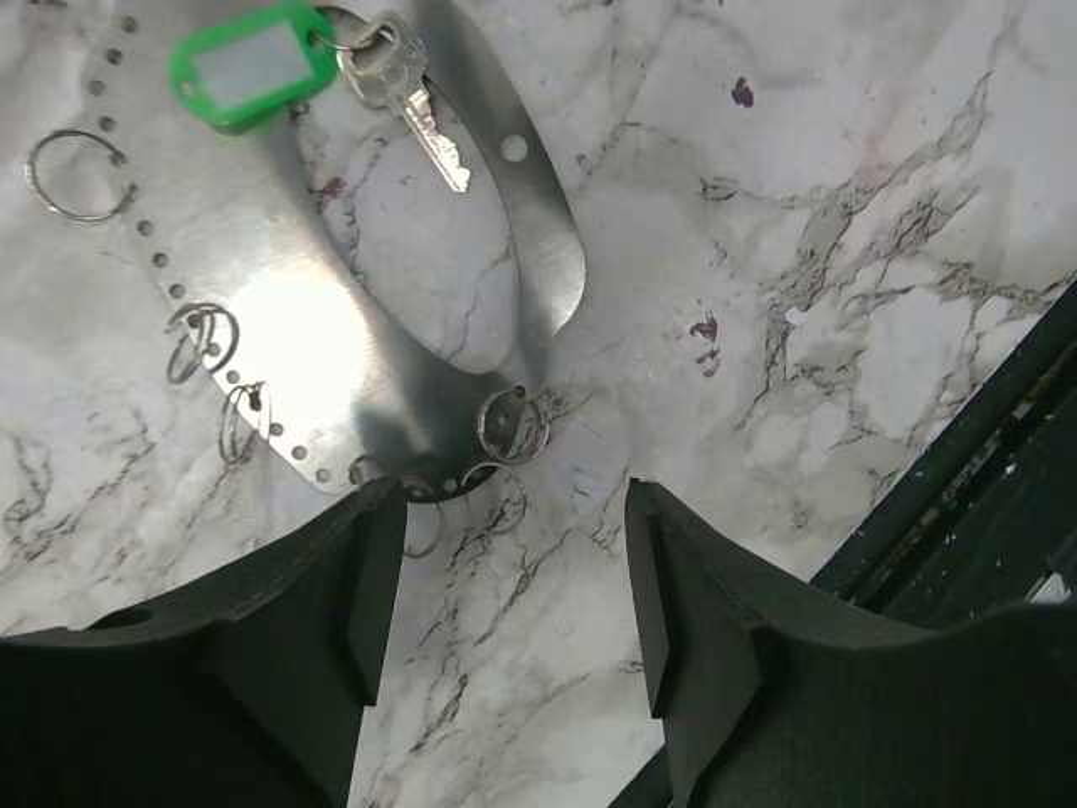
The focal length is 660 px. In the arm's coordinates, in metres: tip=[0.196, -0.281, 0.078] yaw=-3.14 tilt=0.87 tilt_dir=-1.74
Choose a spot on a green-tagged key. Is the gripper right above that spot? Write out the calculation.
Green-tagged key: pixel (256, 63)
Going straight down, the gripper lands at: (484, 468)
Offset right in the image ~ -0.065 m
Offset up in the image ~ 0.115 m
Image right, in the arm's axes = (cos(yaw), sin(yaw)) = (cos(-3.14), sin(-3.14)) = (-1.000, -0.002)
Image up, in the arm's axes = (-sin(yaw), cos(yaw)) = (0.002, -1.000)
Move = offset right * image right + offset up * image up = -0.065 * (-1.000, -0.002) + 0.115 * (0.002, -1.000) = (0.065, -0.115) m
Goal = tip + move = (0.196, -0.281) + (0.065, -0.115) = (0.261, -0.396) m
Length of the move = sqrt(0.065**2 + (-0.115)**2) = 0.132 m
Lined up (within 0.02 m)? 0.132 >= 0.02, so no
